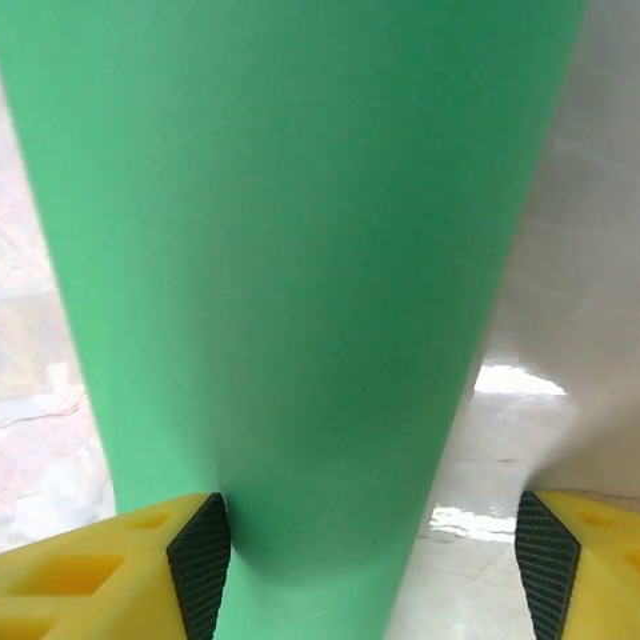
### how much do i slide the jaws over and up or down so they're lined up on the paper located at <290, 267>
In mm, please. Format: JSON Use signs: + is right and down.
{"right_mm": -13, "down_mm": -44}

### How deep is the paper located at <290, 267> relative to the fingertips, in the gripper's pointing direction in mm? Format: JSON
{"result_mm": 10}

